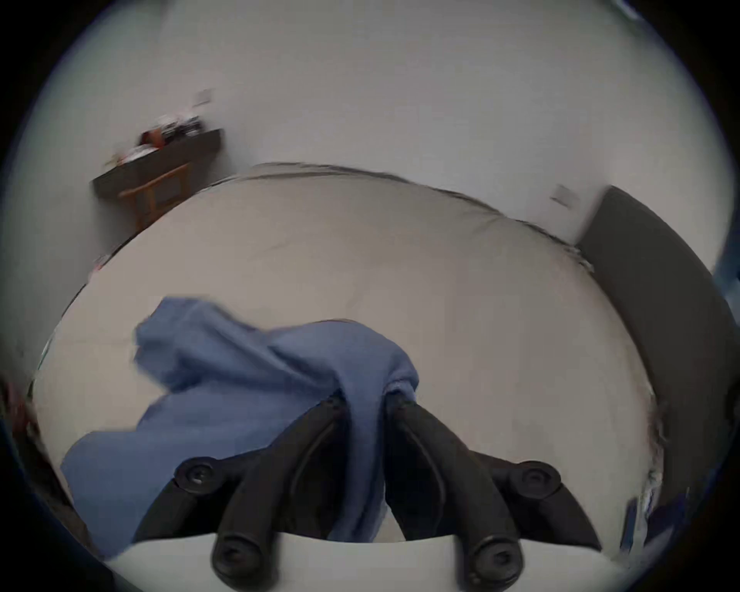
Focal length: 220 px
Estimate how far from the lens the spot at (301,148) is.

Approximately 915 mm.

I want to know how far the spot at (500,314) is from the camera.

Approximately 419 mm.

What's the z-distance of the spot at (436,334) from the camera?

Approximately 359 mm.

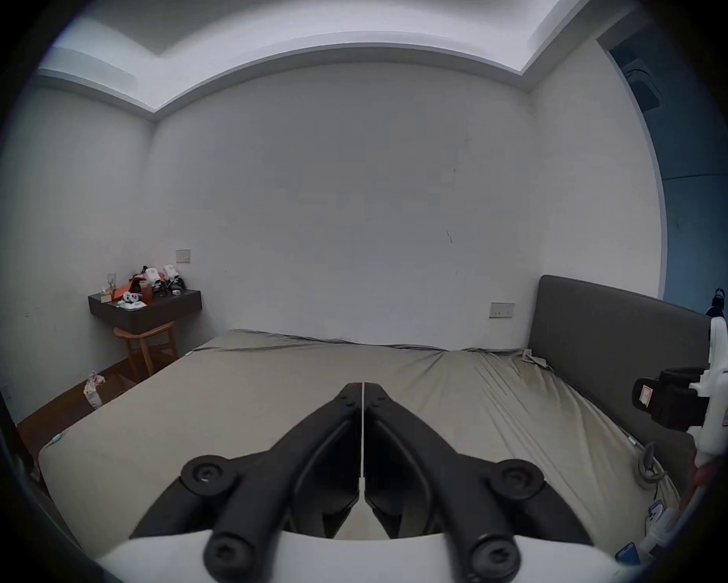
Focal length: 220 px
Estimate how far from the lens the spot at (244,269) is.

Approximately 1248 mm.

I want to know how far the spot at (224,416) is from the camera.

Approximately 571 mm.

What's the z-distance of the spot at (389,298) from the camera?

Approximately 1219 mm.

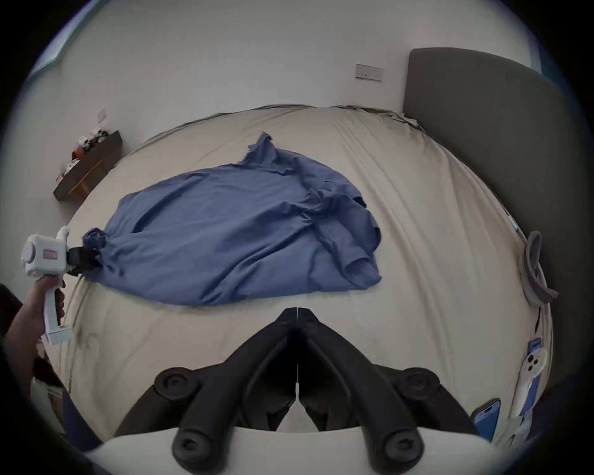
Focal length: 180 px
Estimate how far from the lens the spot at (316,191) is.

Approximately 276 mm.

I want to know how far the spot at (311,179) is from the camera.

Approximately 302 mm.

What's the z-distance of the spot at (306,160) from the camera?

Approximately 326 mm.

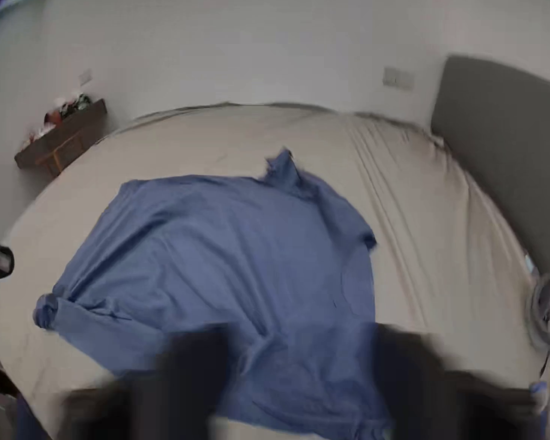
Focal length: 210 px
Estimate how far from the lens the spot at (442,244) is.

Approximately 375 mm.

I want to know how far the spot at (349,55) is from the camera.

Approximately 853 mm.

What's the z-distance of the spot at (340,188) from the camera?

Approximately 514 mm.

